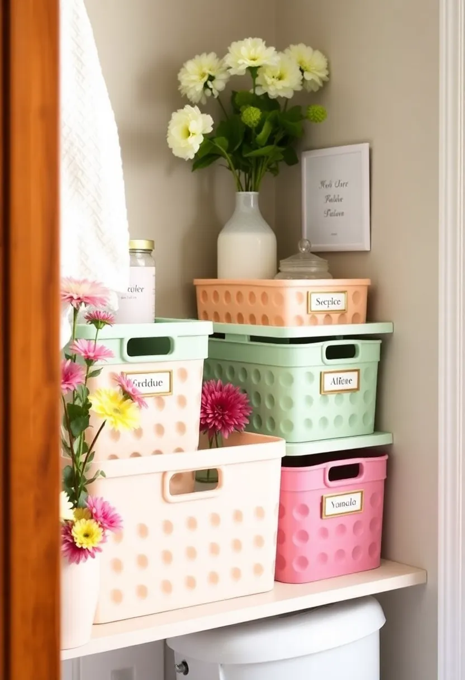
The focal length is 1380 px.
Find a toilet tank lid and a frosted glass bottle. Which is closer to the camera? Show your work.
Toilet tank lid: pixel (285, 633), depth ≈ 248.0 cm
Frosted glass bottle: pixel (247, 242), depth ≈ 278.6 cm
Depths: 248.0 < 278.6
Answer: toilet tank lid
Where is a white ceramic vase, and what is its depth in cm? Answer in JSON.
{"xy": [79, 601], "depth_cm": 221.4}
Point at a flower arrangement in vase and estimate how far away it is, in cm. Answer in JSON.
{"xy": [79, 453], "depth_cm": 225.6}
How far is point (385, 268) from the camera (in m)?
2.712
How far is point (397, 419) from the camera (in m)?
2.701
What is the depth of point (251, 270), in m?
2.790
